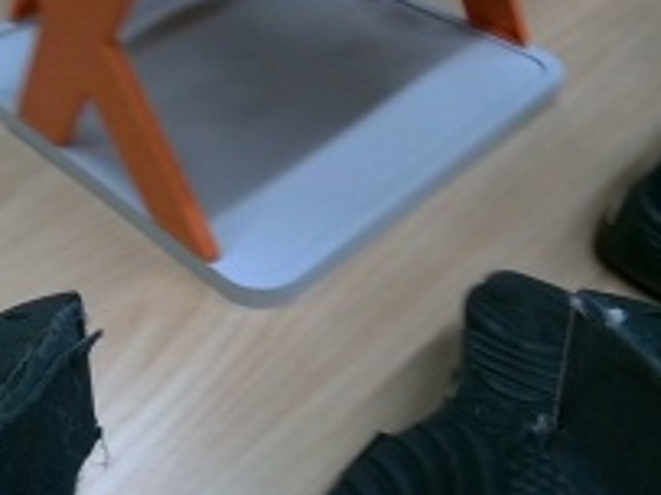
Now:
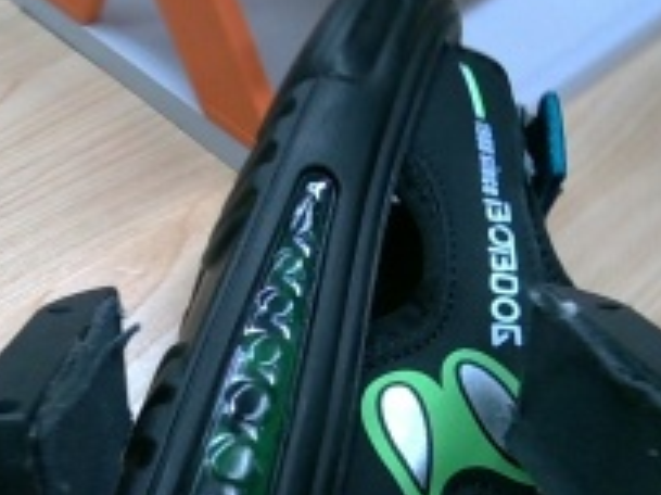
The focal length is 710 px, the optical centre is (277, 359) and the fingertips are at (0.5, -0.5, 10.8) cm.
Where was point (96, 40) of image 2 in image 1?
[68, 159]
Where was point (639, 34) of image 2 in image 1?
[492, 135]
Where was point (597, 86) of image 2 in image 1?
[459, 177]
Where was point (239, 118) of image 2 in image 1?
[176, 226]
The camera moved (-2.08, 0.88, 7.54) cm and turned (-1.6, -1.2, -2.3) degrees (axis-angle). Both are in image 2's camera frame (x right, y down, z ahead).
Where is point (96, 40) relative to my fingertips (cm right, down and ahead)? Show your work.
In image 1: (68, 159)
Lens distortion: small
Without the rotation = (68, 159) rotated by (1.6, 1.2, 2.3) degrees = (91, 131)
Parallax in y = 131 − 40 = 91 px
Pixels from centre = 131 − 359 = -228 px
Depth = (focal length × move down − pixels from centre × move ahead) / parallax = (710 × 0.88 − (-228) × 7.54) / 91 = (624.8 − (-1719.12)) / 91 = 2343.92 / 91 = 25.8 cm
Right of the camera = (x − centre x) × depth / focal length = (96 − 277) × 25.8 / 710 = -6.6 cm
Down from the camera = (y − centre y) × depth / focal length = (40 − 359) × 25.8 / 710 = -11.6 cm
Offset = (right, down, depth) − fingertips = (-6.6, -11.6, 25.8) − (0.5, -0.5, 10.8) = (-7.1, -11.1, 15.0) cm
Between the fingers? no
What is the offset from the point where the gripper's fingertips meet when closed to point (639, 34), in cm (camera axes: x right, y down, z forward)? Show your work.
In image 1: (492, 135)
Lens distortion: small
Without the rotation = (492, 135) rotated by (1.6, 1.2, 2.3) degrees = (520, 121)
Parallax in x = 520 − 639 = -119 px
Pixels from centre = 520 − 277 = 243 px
Depth = (focal length × move right − pixels from centre × move ahead) / parallax = (710 × (-2.08) − 243 × 7.54) / (-119) = (-1476.8 − 1832.22) / (-119) = -3309.02 / (-119) = 27.8 cm
Right of the camera ≈ 14.4 cm
Down from the camera ≈ -12.9 cm
Offset = (right, down, depth) − fingertips = (14.4, -12.9, 27.8) − (0.5, -0.5, 10.8) = (13.9, -12.4, 17.0) cm
Between the fingers? no
